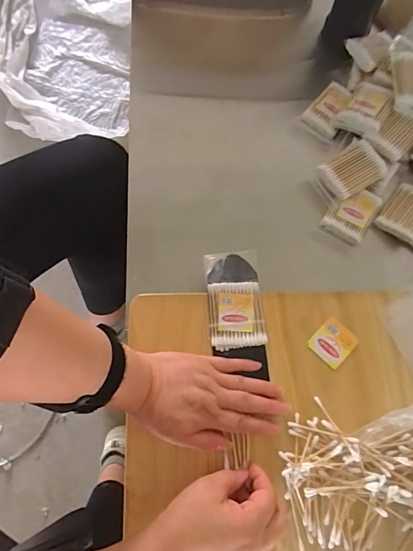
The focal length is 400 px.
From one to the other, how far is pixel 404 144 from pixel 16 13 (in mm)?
1155

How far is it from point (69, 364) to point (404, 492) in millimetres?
345

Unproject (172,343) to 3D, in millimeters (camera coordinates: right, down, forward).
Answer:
(-39, 78, 459)

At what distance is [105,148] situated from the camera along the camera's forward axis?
0.574 meters

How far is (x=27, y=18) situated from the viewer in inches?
43.45

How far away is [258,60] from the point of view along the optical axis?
0.728 metres

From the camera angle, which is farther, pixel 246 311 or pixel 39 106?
pixel 39 106

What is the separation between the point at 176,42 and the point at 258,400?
614mm

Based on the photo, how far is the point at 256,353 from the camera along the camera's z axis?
0.454 meters

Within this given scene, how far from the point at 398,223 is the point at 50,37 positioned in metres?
1.113

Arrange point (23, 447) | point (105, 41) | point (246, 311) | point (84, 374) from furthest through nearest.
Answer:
point (105, 41) > point (23, 447) > point (246, 311) > point (84, 374)

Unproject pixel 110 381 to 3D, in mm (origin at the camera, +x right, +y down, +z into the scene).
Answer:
(-83, 91, 343)

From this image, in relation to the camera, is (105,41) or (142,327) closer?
(142,327)

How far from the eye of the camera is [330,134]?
1.844 ft

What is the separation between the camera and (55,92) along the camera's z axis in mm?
1091

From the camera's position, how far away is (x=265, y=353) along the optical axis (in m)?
0.453

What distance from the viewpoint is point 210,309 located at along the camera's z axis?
18.15 inches

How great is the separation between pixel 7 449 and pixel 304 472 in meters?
0.739

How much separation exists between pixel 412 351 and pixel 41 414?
80.3cm

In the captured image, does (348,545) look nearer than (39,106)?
Yes

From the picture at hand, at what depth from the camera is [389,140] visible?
1.748 ft

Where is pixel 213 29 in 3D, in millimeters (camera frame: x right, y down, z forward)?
(12, -419, 665)

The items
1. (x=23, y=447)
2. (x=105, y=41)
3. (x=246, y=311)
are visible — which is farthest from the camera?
(x=105, y=41)
